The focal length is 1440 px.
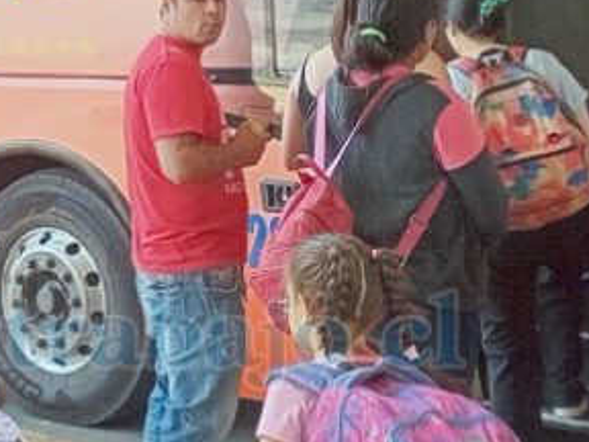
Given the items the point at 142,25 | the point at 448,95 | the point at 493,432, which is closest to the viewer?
the point at 493,432

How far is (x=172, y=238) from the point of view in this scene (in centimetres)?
374

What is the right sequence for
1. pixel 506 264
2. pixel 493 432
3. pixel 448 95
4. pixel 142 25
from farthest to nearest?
pixel 142 25
pixel 506 264
pixel 448 95
pixel 493 432

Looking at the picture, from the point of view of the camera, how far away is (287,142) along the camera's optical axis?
409 centimetres

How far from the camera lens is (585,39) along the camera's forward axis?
21.8ft

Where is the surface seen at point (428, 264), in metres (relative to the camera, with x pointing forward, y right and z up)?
(3.45, 0.31, -0.10)

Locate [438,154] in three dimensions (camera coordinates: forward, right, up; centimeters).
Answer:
(341, 33, 16)

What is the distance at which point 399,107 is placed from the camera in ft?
11.2

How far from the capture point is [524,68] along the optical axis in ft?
14.1

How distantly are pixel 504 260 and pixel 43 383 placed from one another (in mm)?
2262

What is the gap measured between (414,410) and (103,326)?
132 inches

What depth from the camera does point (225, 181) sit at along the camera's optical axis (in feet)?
12.6

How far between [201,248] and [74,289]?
2.00 m

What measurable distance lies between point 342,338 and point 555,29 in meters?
4.42

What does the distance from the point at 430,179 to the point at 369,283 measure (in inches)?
34.8

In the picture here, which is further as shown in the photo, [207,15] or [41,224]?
[41,224]

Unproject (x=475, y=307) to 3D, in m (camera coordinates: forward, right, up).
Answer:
(3.65, 0.45, -0.22)

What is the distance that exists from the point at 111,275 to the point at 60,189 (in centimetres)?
42

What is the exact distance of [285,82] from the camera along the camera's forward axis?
4.94 metres

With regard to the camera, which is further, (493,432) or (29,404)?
(29,404)

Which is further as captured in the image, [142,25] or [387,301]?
[142,25]

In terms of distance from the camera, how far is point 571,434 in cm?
585

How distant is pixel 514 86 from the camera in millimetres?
4245
